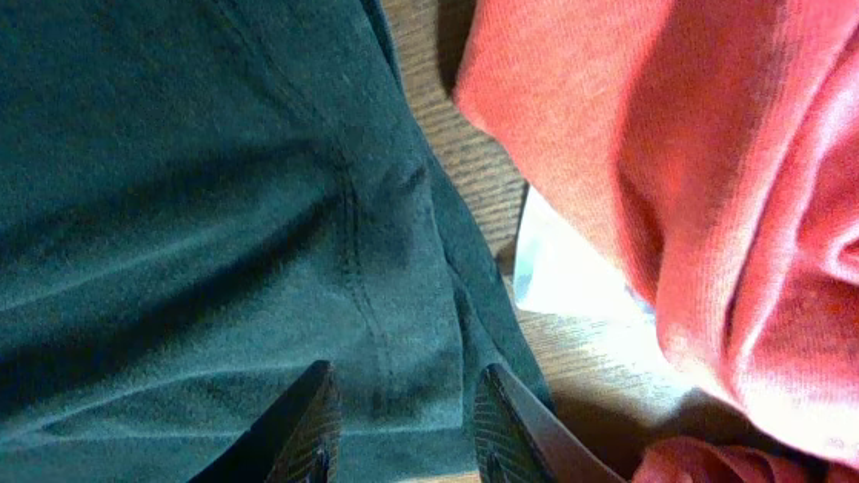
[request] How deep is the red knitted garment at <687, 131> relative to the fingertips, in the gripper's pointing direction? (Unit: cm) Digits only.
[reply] 2.2
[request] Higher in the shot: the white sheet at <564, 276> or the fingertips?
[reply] The white sheet at <564, 276>.
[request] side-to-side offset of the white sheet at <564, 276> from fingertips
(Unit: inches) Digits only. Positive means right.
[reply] 1.6
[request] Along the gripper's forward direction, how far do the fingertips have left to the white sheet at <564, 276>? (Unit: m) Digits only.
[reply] 0.039
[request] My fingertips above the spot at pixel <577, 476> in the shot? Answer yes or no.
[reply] Yes.
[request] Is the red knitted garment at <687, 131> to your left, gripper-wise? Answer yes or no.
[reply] No.
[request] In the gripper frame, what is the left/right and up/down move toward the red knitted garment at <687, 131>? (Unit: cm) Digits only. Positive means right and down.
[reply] [5.5, -4.4]
